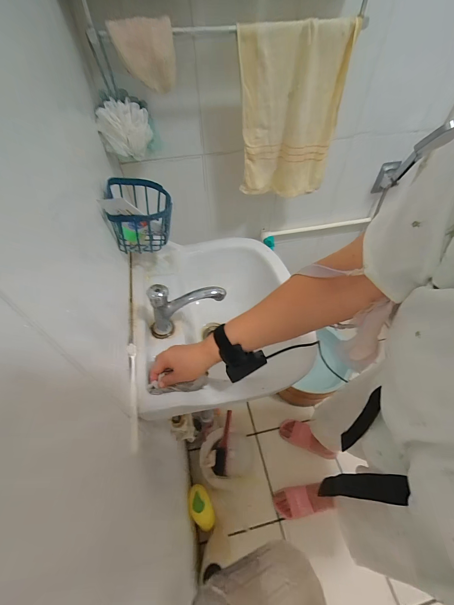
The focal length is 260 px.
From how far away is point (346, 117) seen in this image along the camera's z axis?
81.6 cm

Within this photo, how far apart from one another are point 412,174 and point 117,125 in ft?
3.391

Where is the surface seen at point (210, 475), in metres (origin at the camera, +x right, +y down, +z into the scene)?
(-0.062, 0.651, 0.982)

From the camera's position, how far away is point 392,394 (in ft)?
0.924

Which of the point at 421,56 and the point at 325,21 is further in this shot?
the point at 421,56

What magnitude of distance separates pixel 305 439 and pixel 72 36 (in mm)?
1427

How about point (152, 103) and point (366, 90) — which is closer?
point (152, 103)

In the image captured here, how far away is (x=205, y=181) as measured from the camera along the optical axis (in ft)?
2.953

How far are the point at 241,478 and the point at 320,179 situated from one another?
107.2 centimetres

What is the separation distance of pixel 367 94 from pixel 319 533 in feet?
5.149

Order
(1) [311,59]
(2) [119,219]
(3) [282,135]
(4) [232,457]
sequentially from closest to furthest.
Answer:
(2) [119,219], (1) [311,59], (3) [282,135], (4) [232,457]

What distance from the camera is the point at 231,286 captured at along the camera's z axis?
0.725 meters

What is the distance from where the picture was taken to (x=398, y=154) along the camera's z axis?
94.7 cm

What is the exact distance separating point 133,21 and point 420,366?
72.2 centimetres

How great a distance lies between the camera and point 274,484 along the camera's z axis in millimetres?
1048

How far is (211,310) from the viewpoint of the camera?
73.2 cm

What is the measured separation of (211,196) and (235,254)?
33.1 cm

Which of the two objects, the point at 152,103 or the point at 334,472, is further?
the point at 334,472

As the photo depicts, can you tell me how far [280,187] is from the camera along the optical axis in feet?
2.672

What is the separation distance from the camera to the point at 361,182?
101.7 cm

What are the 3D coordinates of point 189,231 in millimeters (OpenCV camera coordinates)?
(-150, -283, 1041)

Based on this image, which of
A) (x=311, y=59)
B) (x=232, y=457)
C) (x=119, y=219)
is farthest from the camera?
(x=232, y=457)

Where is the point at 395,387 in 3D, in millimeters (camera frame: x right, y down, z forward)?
(178, 90, 275)
